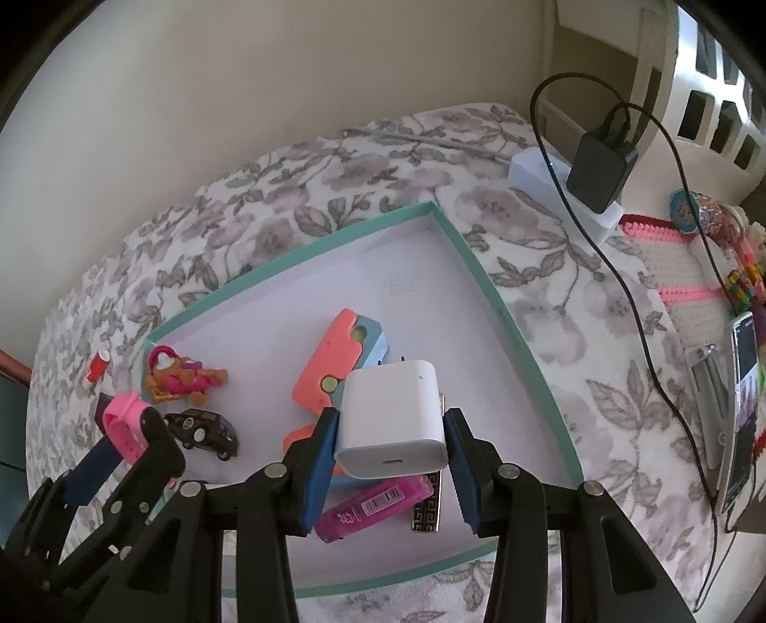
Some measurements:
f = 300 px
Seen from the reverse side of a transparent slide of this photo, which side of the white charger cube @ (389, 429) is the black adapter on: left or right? left
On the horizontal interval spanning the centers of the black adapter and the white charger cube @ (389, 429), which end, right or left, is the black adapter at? right
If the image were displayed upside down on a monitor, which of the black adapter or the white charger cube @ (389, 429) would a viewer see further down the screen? the black adapter
